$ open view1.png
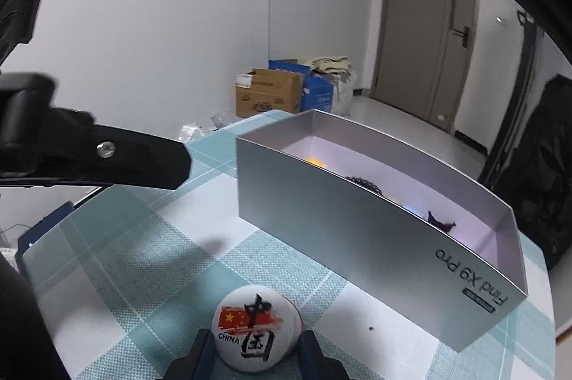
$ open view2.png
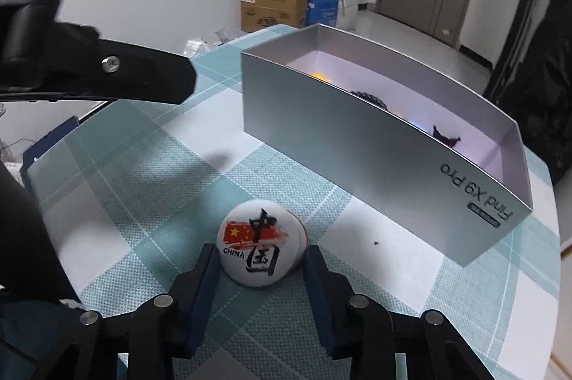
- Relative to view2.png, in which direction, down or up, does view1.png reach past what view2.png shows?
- Up
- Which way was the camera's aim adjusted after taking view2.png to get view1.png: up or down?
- Up
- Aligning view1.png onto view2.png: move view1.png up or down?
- Up
